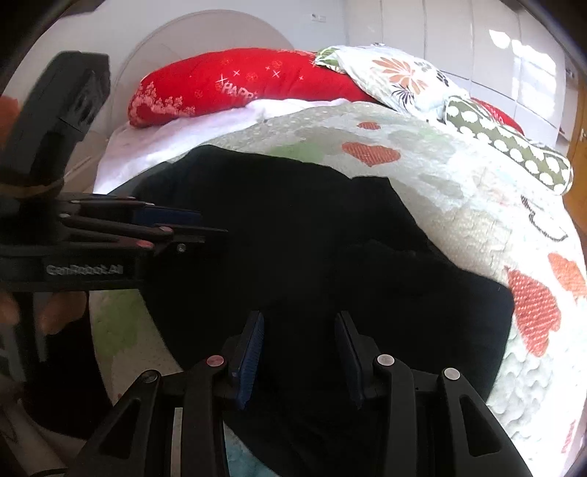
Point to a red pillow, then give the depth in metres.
(239, 81), 0.545 m
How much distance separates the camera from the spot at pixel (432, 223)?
0.195 m.
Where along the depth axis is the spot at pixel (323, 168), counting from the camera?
0.207 m.
